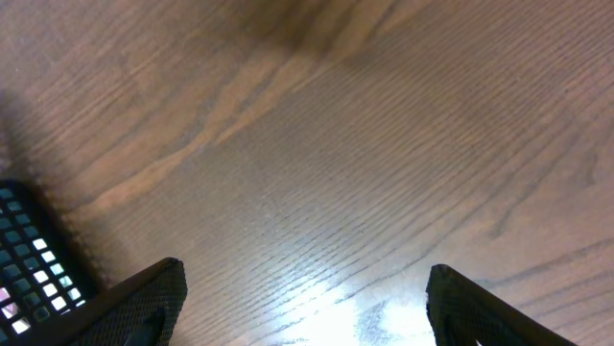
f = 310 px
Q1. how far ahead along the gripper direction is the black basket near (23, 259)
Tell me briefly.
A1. Roughly 109 mm ahead of the tips.

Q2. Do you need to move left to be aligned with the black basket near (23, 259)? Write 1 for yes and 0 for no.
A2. 1

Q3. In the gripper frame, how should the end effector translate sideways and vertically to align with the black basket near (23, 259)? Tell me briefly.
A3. Go 211 mm to the left and 85 mm down.

